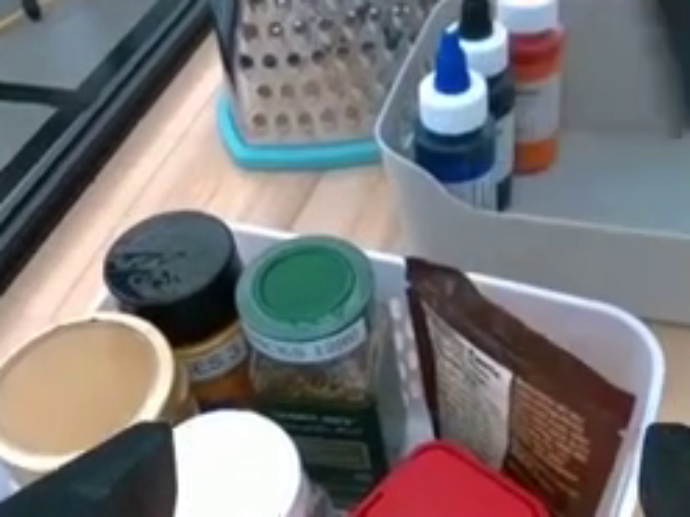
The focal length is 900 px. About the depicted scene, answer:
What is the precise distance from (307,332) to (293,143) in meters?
0.242

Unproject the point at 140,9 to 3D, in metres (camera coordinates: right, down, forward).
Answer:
(-0.555, -0.672, 2.476)

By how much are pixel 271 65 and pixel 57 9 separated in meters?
2.276

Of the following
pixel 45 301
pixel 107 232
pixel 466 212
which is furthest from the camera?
pixel 107 232

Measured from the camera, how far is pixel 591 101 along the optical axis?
0.474m

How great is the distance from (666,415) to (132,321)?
0.710 feet

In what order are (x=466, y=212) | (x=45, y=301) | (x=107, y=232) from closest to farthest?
1. (x=466, y=212)
2. (x=45, y=301)
3. (x=107, y=232)

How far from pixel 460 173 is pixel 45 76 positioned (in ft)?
6.932

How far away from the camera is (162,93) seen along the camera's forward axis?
1.887 feet

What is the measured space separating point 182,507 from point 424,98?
0.201 meters

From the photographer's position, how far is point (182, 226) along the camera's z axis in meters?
0.308

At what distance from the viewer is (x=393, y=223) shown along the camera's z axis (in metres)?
0.462

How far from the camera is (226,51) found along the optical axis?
475 millimetres

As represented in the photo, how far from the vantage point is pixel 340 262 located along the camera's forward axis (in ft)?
0.941

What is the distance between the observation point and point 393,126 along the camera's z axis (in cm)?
40.0

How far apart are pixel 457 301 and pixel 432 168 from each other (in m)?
0.137

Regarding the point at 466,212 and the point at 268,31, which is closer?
the point at 466,212

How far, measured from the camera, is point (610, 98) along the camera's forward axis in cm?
47.0

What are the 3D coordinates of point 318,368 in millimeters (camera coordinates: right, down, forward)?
(-8, 34, 278)

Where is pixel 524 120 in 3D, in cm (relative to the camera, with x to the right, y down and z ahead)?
(8.7, -6.7, 44.5)

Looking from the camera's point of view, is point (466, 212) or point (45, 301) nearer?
point (466, 212)

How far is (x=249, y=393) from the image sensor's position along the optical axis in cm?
31.9

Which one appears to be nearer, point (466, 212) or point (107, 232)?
point (466, 212)
